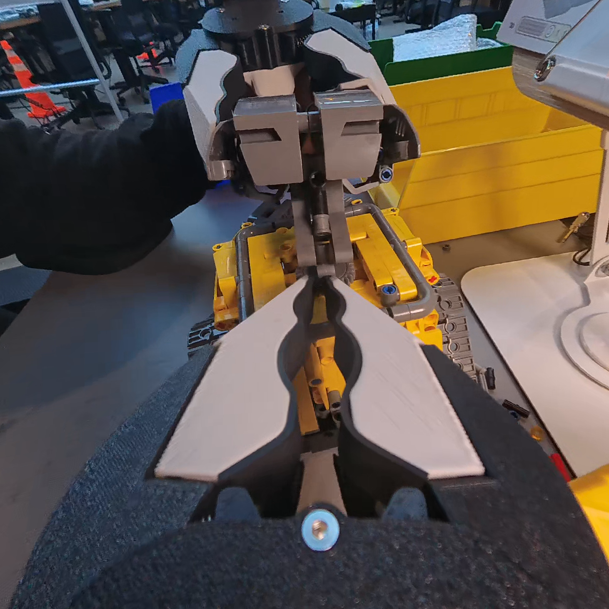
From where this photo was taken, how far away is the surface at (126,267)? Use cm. Roughly 39.9 centimeters from the viewpoint.
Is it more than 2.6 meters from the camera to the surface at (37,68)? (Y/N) Y
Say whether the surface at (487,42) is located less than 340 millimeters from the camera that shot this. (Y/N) N
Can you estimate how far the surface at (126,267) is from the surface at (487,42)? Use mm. ~760 millimeters
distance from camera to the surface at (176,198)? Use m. I'd estimate 0.353 meters.
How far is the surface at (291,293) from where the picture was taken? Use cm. The camera is 12.0 centimeters from the surface at (291,293).
